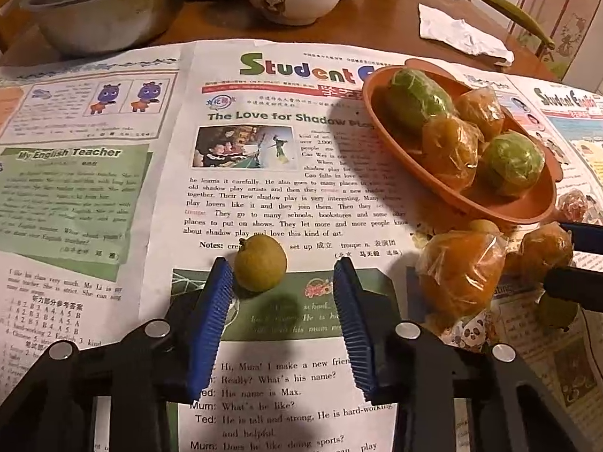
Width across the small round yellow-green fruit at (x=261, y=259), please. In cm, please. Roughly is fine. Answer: 2 cm
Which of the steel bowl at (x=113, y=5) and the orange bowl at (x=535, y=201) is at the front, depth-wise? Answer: the orange bowl
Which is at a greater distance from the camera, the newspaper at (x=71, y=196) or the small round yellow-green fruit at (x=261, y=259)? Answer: the newspaper
